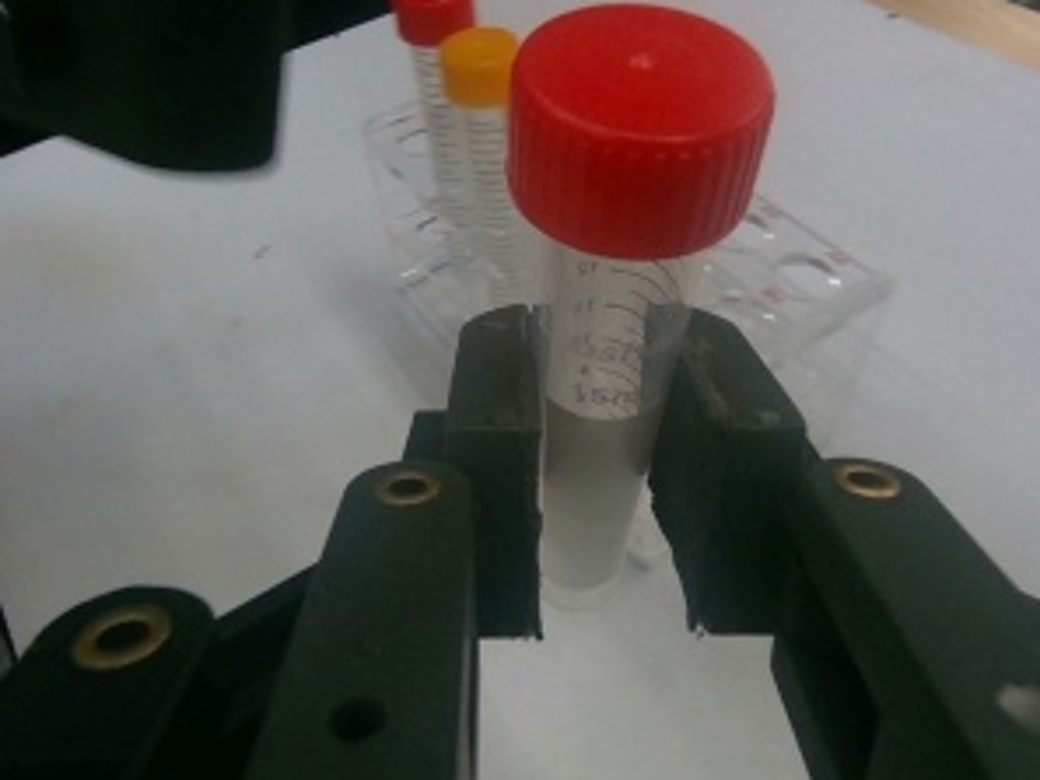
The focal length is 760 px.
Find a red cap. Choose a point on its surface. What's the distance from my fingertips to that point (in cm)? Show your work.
Where the fingertips would meet: at (599, 421), depth ≈ 11.2 cm
Red cap: at (646, 96), depth ≈ 5.0 cm
Forward = object depth − fingertip depth = 5.0 − 11.2 = -6.2 cm
Right of the fingertips ≈ -0.2 cm
Down from the fingertips ≈ -2.5 cm
Distance = √(forward² + right² + down²) = √((-6.2)² + (-0.2)² + (-2.5)²) = 6.7 cm
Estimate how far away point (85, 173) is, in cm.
36.4
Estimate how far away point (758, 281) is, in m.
0.201
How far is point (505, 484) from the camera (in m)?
0.073
